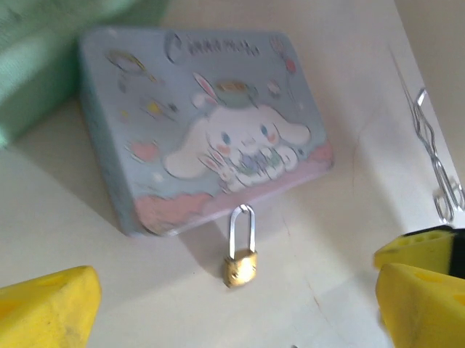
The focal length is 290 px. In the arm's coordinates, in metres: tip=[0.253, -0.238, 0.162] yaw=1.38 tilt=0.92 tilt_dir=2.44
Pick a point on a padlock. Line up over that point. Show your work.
Padlock: pixel (240, 266)
Spot straight below the gripper: (133, 273)
Offset right in the picture ≈ 0.083 m
Offset up in the picture ≈ 0.005 m
Picture right, in the arm's axes = (cos(yaw), sin(yaw)) = (cos(1.38), sin(1.38)) = (0.190, 0.982)
Picture up, in the arm's axes = (-sin(yaw), cos(yaw)) = (-0.982, 0.190)
Move = offset right × picture right + offset up × picture up = 0.083 × (0.190, 0.982) + 0.005 × (-0.982, 0.190) = (0.011, 0.082) m
Target = tip + move = (0.253, -0.238) + (0.011, 0.082) = (0.264, -0.156) m
Length of the move = √(0.011² + 0.082²) = 0.083 m
Lined up before the move (within 0.02 m)? 0.083 ≥ 0.02, so no
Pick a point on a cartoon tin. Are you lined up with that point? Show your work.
Cartoon tin: pixel (204, 123)
Spot straight below the gripper: (133, 273)
Offset right in the picture ≈ 0.018 m
Offset up in the picture ≈ 0.094 m
Picture right, in the arm's axes = (cos(yaw), sin(yaw)) = (cos(1.38), sin(1.38)) = (0.190, 0.982)
Picture up, in the arm's axes = (-sin(yaw), cos(yaw)) = (-0.982, 0.190)
Move = offset right × picture right + offset up × picture up = 0.018 × (0.190, 0.982) + 0.094 × (-0.982, 0.190) = (-0.089, 0.036) m
Target = tip + move = (0.253, -0.238) + (-0.089, 0.036) = (0.164, -0.202) m
Length of the move = √((-0.089)² + 0.036²) = 0.096 m
Lined up (within 0.02 m)? 0.096 ≥ 0.02, so no
